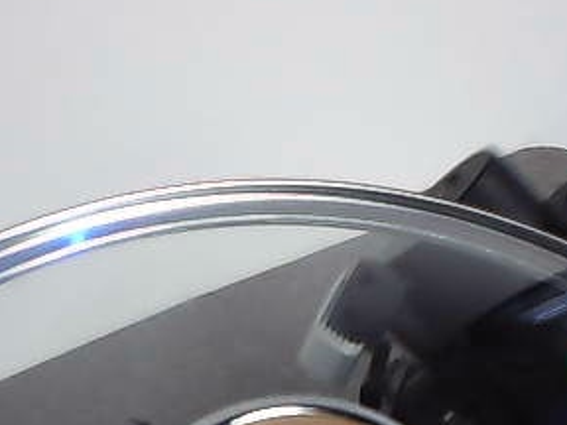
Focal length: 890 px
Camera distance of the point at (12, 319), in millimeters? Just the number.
670
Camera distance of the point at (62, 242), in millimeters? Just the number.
188
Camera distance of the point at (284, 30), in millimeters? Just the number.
940
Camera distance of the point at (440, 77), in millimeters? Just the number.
1106
